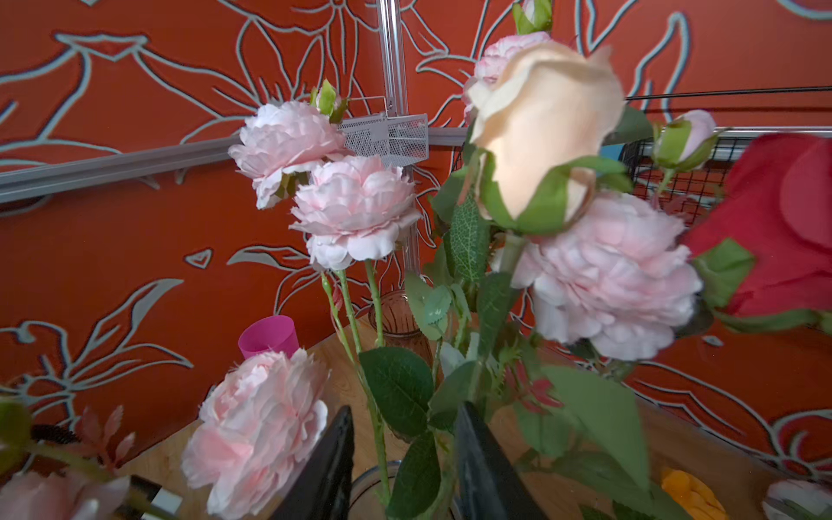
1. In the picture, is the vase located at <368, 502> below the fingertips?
yes
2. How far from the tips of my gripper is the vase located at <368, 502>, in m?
0.176
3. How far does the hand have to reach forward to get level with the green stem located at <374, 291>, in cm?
9.6
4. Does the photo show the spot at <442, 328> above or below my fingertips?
above
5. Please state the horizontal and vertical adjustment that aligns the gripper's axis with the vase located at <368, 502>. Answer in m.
left by 0.026, then down by 0.166
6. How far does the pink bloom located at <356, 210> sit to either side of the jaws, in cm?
left by 2.3
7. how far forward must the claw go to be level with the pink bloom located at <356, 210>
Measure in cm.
8.1
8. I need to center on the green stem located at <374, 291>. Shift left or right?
left
